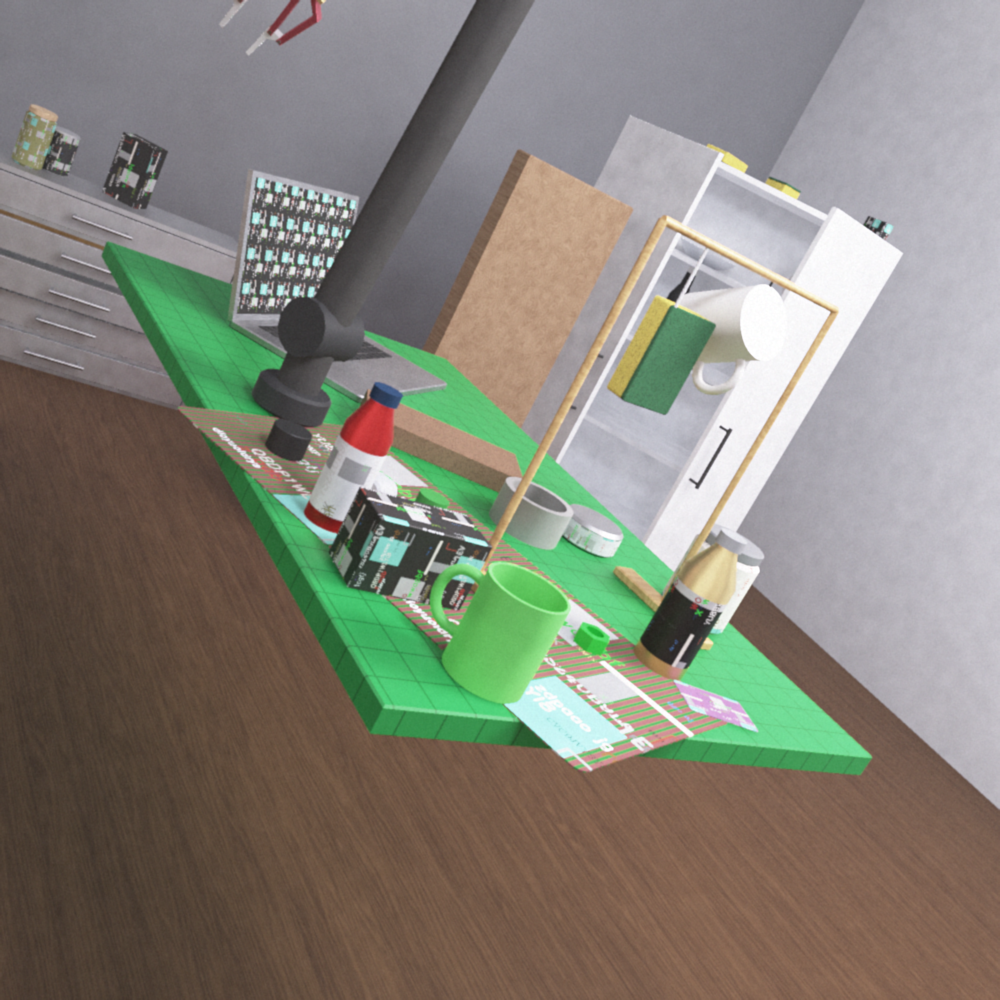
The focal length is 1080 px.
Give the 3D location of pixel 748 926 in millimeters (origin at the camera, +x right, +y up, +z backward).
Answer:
(475, -814, -2067)

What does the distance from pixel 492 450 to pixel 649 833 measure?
3.522ft

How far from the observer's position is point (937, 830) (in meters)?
2.932

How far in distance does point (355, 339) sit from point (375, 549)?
42.6cm

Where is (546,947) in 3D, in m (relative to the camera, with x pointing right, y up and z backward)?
(0.075, -0.717, -1.734)

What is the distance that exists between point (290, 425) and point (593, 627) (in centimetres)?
39.9

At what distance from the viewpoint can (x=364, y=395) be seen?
4.886ft

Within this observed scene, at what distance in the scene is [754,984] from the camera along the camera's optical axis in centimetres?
190.8

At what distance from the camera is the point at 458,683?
0.906 m

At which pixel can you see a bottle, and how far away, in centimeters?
(691, 608), 110.5 centimeters

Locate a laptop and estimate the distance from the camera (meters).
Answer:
[294, 266], 1.679 meters

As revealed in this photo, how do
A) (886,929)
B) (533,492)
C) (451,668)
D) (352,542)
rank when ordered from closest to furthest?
(451,668) < (352,542) < (533,492) < (886,929)

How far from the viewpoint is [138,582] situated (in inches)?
84.70

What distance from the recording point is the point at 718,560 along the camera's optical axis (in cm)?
110.1

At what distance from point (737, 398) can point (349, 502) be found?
1.734 m

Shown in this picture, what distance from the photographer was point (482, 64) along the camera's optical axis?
3.831 feet

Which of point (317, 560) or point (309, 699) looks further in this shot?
point (309, 699)

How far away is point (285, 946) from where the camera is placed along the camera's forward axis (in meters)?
1.480

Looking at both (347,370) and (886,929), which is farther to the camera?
(886,929)
